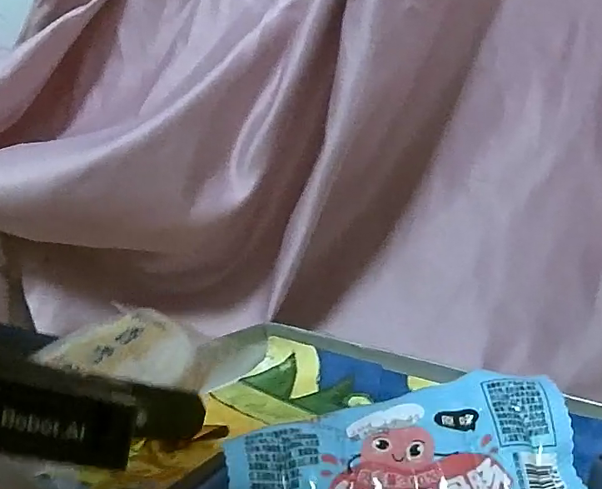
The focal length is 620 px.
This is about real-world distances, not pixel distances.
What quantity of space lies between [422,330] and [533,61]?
238mm

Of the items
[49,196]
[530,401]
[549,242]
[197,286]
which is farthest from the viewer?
[197,286]

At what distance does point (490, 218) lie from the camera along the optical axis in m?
0.47

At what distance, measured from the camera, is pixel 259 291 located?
19.16 inches

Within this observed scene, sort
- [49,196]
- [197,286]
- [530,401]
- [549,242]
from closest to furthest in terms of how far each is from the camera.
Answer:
[530,401] < [49,196] < [549,242] < [197,286]

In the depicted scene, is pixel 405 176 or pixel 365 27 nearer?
pixel 365 27

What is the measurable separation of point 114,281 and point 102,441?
32.9 centimetres

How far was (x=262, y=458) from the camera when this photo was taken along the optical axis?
128 millimetres

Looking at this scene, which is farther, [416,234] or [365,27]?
[416,234]

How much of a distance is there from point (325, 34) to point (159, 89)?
147 millimetres

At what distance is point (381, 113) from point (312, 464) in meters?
0.34

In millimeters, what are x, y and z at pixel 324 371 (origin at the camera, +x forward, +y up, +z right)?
(433, -90, 16)

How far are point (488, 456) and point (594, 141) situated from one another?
1.184 ft

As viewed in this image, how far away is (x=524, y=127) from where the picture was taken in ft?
1.50

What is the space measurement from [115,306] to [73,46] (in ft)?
0.80

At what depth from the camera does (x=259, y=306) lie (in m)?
0.48

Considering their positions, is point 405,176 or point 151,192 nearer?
point 151,192

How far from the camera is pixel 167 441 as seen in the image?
0.579 feet

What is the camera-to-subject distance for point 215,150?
0.42 meters

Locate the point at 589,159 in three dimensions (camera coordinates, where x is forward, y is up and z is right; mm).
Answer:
(415, 67, 209)

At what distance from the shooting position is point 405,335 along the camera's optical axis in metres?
0.49

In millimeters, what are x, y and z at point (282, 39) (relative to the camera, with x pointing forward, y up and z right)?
(435, 149, -17)

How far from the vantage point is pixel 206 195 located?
16.73 inches
